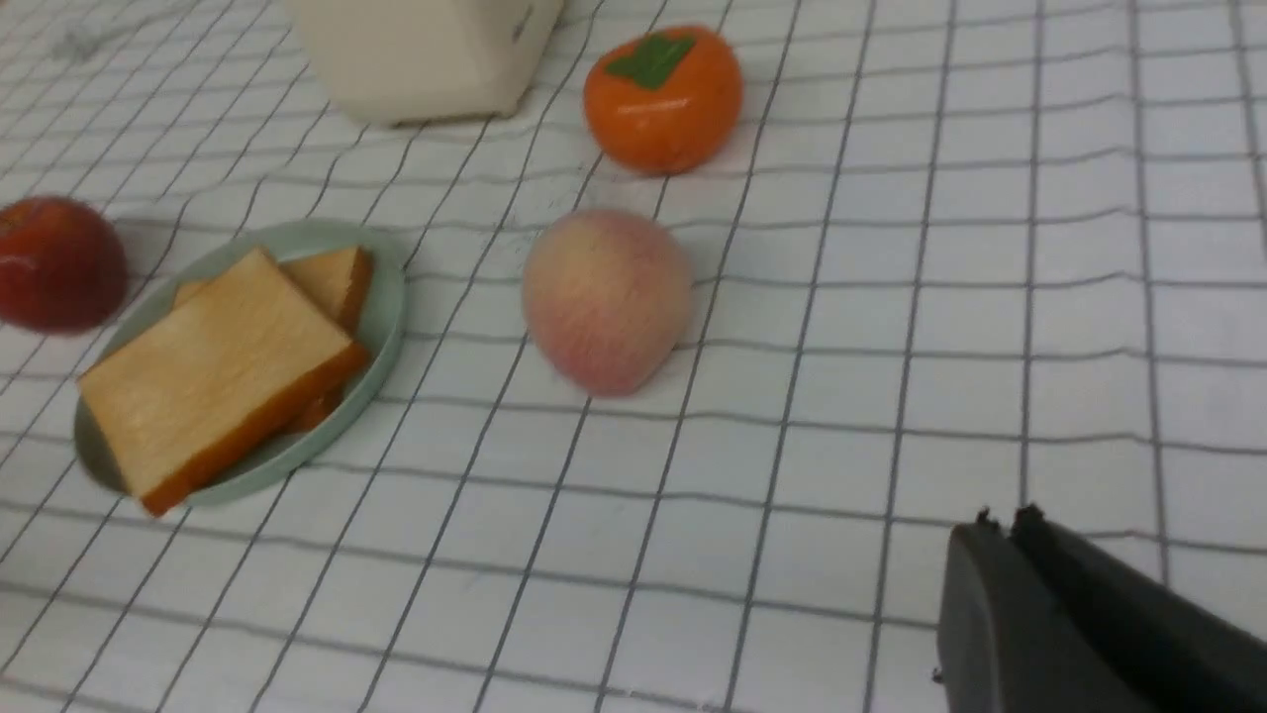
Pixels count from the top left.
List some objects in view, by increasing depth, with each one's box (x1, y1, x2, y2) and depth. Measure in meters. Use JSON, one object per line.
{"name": "pink peach", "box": [523, 209, 692, 397], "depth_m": 0.375}
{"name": "toast slice", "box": [78, 248, 370, 517], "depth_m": 0.449}
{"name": "orange persimmon", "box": [583, 25, 743, 175], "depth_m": 0.462}
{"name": "light green plate", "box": [74, 220, 406, 506], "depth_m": 0.481}
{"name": "toast slice", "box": [173, 247, 373, 433], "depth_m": 0.493}
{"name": "red apple", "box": [0, 196, 128, 335], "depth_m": 0.524}
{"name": "white container", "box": [283, 0, 564, 125], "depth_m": 0.545}

